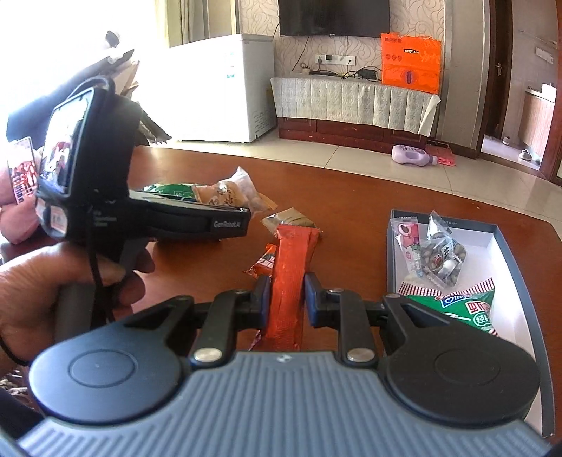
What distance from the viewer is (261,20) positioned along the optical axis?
198.7 cm

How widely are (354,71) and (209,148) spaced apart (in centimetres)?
141.1

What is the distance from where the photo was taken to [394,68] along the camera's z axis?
1474 millimetres

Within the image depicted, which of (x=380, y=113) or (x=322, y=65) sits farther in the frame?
(x=322, y=65)

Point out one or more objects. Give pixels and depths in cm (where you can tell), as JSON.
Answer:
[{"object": "orange packet", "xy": [263, 265], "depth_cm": 28.8}, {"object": "brown-paper packet", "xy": [290, 220]}, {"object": "green shrimp-chip bag", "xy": [467, 309], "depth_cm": 16.2}, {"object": "blue box", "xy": [503, 244], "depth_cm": 26.3}, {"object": "long orange-red snack packet", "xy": [290, 278], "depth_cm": 12.6}]

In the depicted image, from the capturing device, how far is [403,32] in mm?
1589

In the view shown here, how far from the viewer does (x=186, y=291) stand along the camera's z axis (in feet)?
0.947

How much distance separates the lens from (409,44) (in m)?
1.295

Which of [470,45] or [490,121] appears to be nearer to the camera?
[470,45]

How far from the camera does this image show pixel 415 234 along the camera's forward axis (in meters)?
0.283

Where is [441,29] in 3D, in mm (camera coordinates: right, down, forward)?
(1274, -1513, 1423)

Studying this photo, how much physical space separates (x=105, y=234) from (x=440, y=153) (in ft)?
7.017

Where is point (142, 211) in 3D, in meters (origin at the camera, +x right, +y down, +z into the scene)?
(-0.085, -0.002, 0.139)

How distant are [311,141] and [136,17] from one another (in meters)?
1.977

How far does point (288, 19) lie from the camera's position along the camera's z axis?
1824 millimetres

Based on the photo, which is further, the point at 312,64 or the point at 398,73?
the point at 312,64

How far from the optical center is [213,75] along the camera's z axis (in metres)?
1.773

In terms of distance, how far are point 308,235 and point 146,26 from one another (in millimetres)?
2609
